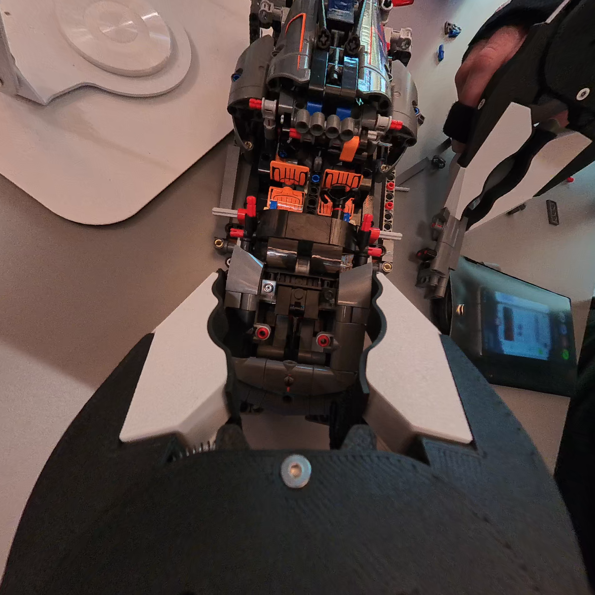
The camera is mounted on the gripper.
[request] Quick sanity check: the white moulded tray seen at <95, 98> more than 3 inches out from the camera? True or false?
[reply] true
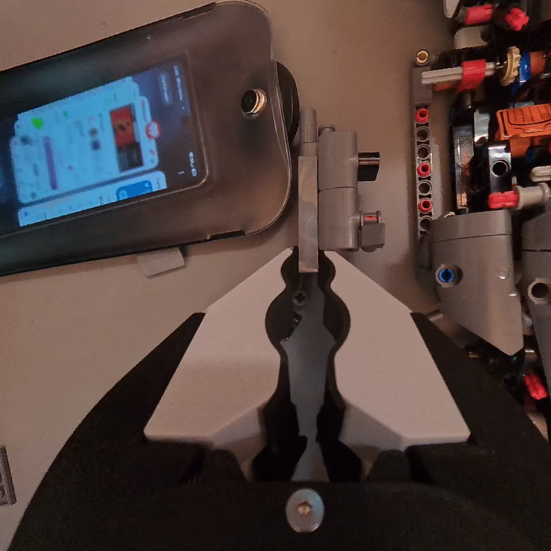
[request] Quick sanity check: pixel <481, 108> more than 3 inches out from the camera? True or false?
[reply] true
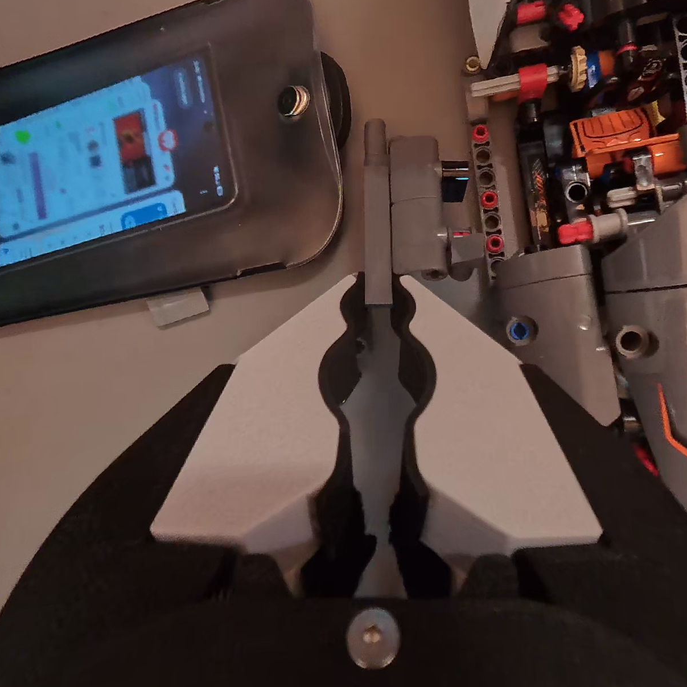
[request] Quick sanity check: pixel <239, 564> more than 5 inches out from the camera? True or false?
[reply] false
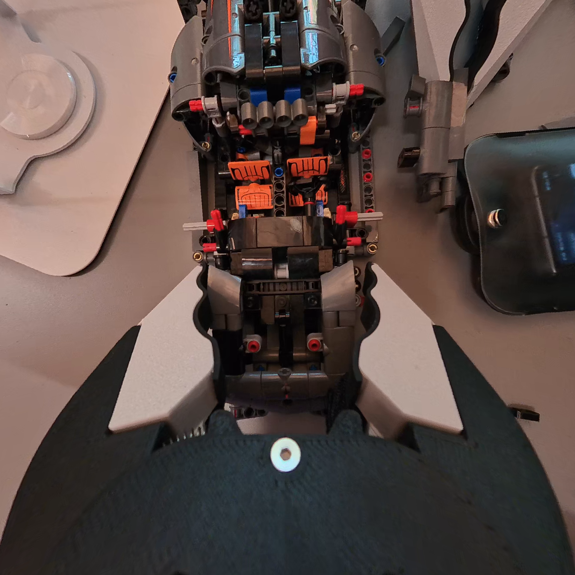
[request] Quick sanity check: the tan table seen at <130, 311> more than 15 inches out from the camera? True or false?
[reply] false
